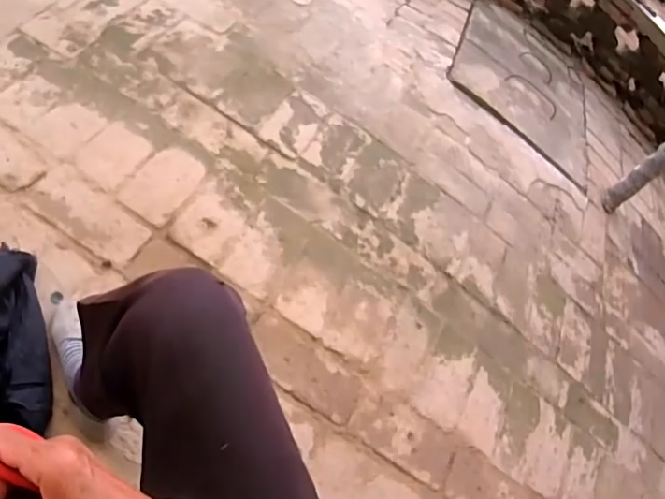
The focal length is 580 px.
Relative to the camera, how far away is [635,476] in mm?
1378

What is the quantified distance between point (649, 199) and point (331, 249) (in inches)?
64.95

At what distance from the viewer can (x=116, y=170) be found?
1051 millimetres

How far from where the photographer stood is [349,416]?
102.9 cm

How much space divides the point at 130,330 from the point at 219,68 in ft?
3.35

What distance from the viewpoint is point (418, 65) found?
175.8 centimetres

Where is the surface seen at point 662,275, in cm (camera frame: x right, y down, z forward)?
(128.1, 8.4, 194.4)

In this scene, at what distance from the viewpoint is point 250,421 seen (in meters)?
0.45

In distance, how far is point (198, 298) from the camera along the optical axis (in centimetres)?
46.0

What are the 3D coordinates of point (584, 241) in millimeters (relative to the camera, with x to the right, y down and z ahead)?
(815, -30, 1723)

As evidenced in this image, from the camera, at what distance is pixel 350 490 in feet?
3.15

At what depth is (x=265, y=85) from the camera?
1370mm

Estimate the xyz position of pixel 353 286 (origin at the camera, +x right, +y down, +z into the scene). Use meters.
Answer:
(0.044, 0.076, 1.193)

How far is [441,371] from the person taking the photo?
1191 millimetres
